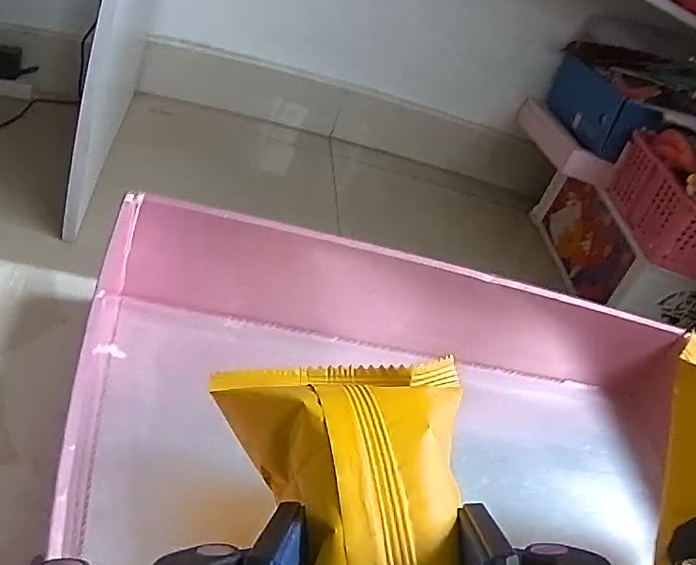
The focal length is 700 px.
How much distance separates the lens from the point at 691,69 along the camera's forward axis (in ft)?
2.976

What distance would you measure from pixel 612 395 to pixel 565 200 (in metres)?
0.832

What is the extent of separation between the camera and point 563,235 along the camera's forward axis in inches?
42.40

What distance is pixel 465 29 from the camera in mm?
1031

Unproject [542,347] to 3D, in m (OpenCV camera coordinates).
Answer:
(0.082, 0.027, 0.288)

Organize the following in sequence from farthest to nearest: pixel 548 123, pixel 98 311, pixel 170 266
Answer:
pixel 548 123 → pixel 170 266 → pixel 98 311

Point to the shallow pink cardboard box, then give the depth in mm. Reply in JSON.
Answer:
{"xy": [378, 294], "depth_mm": 261}

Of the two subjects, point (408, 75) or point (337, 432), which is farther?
point (408, 75)

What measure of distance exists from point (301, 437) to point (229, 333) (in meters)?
0.120

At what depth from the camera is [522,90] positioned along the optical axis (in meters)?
1.105

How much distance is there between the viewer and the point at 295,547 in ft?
0.386

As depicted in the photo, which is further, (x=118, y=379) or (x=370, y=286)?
(x=370, y=286)

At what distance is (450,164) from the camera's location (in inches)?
46.08

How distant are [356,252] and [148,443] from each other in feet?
0.322

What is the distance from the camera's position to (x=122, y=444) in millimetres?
200

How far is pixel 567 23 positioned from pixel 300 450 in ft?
3.455

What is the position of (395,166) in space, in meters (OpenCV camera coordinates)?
(0.075, -0.189, 1.123)

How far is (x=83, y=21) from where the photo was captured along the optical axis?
913 mm
